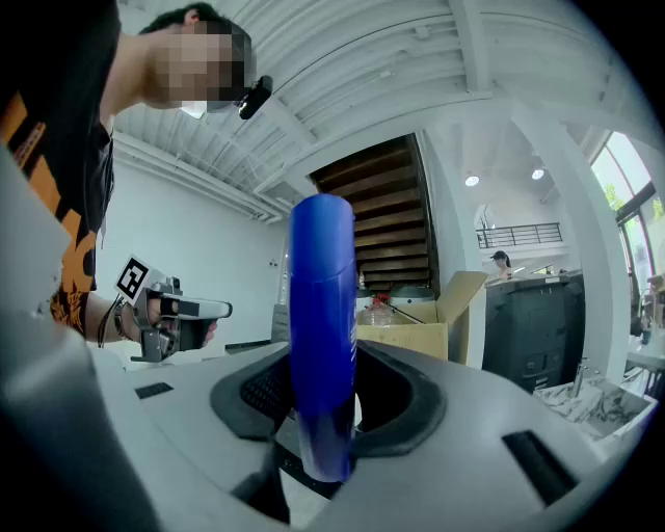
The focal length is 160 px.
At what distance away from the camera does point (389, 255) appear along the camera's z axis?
2394 millimetres

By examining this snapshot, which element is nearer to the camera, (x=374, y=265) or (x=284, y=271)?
(x=374, y=265)

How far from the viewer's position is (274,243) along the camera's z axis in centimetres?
300.1

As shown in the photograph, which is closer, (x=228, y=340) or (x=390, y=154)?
(x=390, y=154)

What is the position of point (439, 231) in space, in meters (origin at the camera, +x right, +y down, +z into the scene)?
(1.437, -0.431, 1.842)

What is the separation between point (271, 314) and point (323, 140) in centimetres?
281.6

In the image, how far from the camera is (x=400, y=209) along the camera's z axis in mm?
1912

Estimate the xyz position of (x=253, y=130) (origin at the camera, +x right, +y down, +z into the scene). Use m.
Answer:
(-0.874, -1.477, 1.319)

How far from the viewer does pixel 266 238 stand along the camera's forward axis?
285.5 centimetres

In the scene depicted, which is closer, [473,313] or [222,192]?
[473,313]

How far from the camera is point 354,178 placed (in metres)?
1.82

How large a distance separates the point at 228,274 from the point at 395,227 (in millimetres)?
2644

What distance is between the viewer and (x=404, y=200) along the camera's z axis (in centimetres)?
172.5

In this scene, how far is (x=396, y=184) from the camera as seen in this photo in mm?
1666

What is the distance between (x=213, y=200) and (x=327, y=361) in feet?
9.65

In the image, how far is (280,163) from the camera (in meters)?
1.83

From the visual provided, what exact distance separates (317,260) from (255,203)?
2632 millimetres

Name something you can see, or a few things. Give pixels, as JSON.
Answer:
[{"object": "blue bottle", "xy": [322, 300]}]
